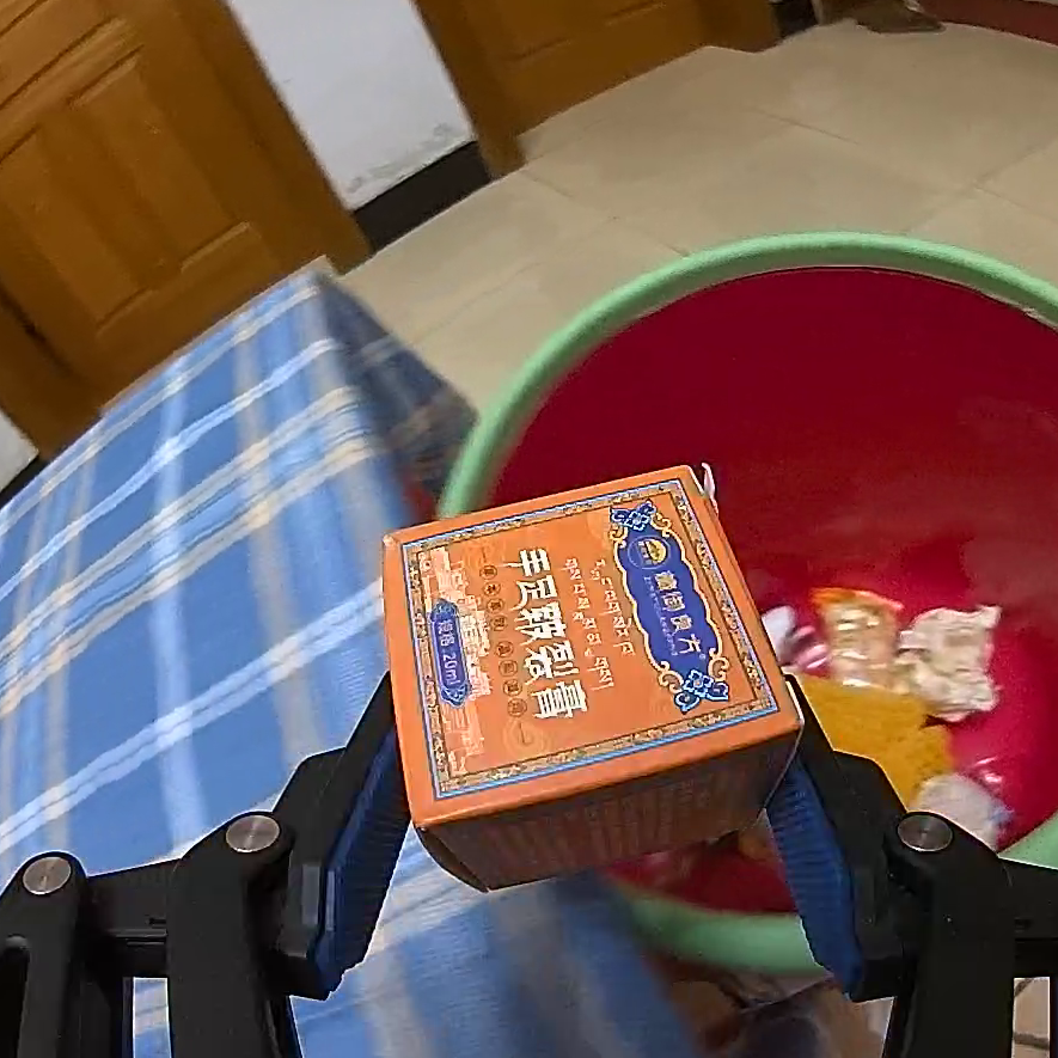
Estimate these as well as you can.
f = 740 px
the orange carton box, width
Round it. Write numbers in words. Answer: Two inches.
